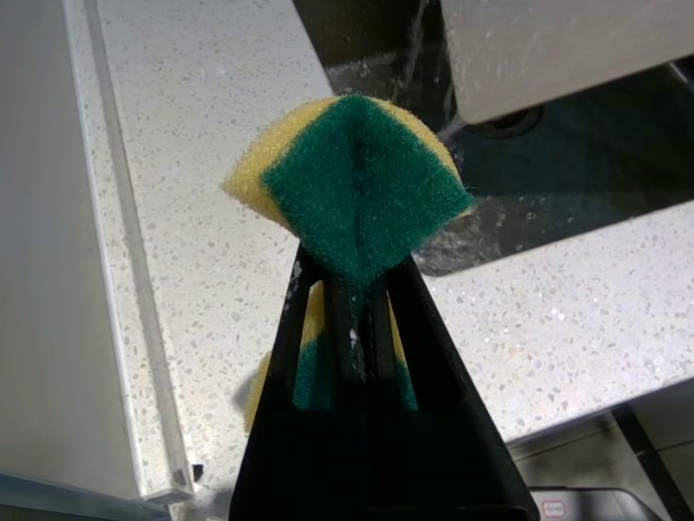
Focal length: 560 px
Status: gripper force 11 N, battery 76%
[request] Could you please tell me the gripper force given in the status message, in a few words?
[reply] It is 11 N.
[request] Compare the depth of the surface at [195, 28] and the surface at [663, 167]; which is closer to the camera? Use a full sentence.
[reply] The nearer to the camera, of the surface at [195, 28] and the surface at [663, 167], is the surface at [195, 28].
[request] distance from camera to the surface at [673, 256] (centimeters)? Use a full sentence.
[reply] The camera sees the surface at [673, 256] at a depth of 35.5 cm.
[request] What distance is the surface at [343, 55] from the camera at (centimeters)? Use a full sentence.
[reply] In this image, the depth of the surface at [343, 55] is roughly 70.5 cm.
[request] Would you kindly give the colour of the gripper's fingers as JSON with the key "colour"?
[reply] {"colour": "black"}
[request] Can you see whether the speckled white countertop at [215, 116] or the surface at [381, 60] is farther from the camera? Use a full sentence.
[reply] In terms of distance to the camera, between the speckled white countertop at [215, 116] and the surface at [381, 60] the larger belongs to the surface at [381, 60].
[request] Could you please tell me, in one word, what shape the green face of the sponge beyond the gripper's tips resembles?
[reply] Diamond
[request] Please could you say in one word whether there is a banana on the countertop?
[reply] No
